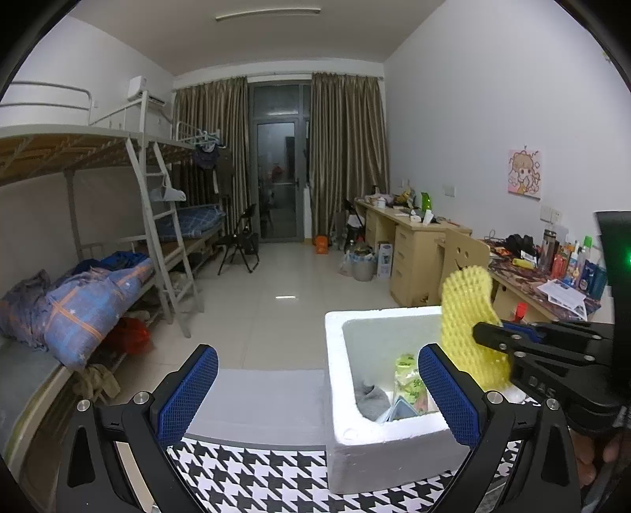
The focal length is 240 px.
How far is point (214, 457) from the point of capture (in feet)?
0.763

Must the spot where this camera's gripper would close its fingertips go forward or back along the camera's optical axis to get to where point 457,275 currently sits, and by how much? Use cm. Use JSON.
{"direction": "forward", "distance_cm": 7.2}

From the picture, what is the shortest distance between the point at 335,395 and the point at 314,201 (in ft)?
11.477

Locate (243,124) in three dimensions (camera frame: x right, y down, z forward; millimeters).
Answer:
(-1074, -2196, 2945)

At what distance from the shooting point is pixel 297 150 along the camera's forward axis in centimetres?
334.2

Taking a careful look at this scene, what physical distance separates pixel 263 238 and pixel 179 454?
3.778 metres

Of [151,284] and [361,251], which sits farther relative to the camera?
[361,251]

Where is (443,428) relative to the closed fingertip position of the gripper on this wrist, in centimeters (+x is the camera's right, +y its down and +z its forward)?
(9.1, 7.6, 0.1)

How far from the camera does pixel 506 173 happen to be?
116.4cm

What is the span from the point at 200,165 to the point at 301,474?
2.798m

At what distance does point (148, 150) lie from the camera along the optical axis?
1494mm

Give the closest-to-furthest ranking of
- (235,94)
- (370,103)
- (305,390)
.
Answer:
(305,390) → (235,94) → (370,103)

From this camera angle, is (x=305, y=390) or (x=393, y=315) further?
(x=305, y=390)

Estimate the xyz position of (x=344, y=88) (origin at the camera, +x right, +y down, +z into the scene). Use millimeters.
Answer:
(411, -2788, 2841)

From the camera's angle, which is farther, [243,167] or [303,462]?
[243,167]

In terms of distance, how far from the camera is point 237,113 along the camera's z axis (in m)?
2.856

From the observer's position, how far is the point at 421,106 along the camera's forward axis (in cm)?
207.4

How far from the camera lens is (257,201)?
359.5cm

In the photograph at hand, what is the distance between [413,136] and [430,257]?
5.700 feet

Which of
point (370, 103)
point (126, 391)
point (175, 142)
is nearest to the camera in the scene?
point (126, 391)

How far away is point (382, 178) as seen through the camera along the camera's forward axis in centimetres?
336.8

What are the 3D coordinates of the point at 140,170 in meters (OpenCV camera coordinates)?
(-1.115, -0.659, 1.126)

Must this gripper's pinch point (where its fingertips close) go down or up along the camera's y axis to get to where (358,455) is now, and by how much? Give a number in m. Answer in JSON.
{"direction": "down", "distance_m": 0.096}

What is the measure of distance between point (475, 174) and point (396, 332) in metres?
1.898

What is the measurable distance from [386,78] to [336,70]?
0.788 metres

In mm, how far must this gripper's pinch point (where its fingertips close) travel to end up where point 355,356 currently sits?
178

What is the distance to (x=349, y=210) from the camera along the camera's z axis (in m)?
3.015
